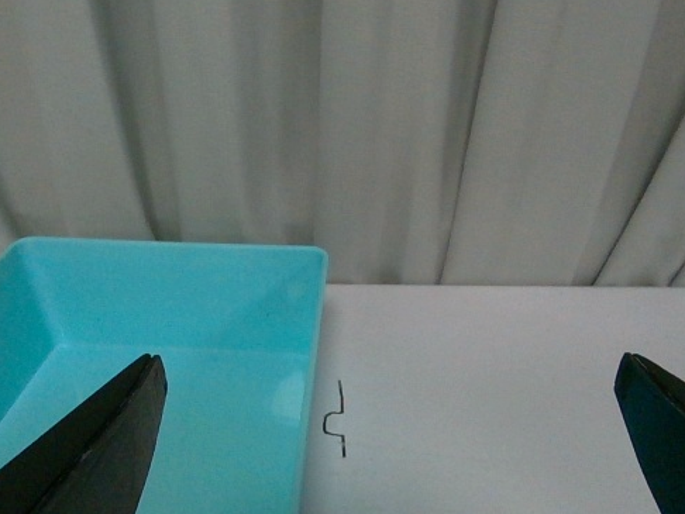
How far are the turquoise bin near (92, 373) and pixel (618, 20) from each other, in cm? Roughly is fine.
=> 48 centimetres.
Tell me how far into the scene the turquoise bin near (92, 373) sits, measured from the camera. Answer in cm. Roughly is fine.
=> 45 centimetres.
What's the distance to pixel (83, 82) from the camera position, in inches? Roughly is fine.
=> 16 inches.
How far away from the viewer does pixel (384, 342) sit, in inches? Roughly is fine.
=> 19 inches.
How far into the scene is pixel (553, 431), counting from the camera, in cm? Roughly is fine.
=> 41 centimetres.
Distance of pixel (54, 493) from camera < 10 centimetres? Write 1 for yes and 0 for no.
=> 1
